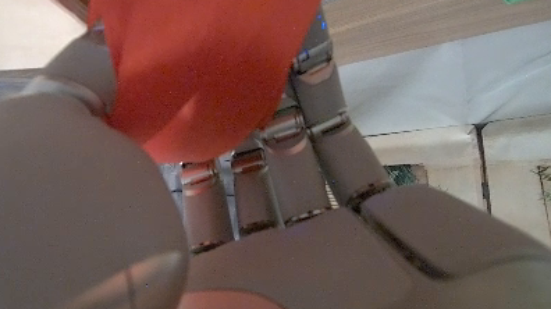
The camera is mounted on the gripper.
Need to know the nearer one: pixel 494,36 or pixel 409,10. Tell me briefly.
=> Depth-wise, of pixel 494,36 and pixel 409,10, the nearer is pixel 409,10.
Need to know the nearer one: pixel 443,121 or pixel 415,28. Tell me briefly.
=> Depth-wise, of pixel 443,121 and pixel 415,28, the nearer is pixel 415,28.
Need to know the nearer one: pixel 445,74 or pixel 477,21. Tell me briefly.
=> Depth-wise, of pixel 445,74 and pixel 477,21, the nearer is pixel 477,21.
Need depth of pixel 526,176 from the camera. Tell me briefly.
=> Along the camera's viewing axis, pixel 526,176 is 52.5 centimeters out.
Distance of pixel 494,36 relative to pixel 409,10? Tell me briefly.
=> The distance from pixel 409,10 to pixel 494,36 is 19.0 centimeters.
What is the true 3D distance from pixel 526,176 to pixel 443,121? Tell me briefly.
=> In the real scene, pixel 526,176 and pixel 443,121 are separated by 12.2 centimeters, point to point.
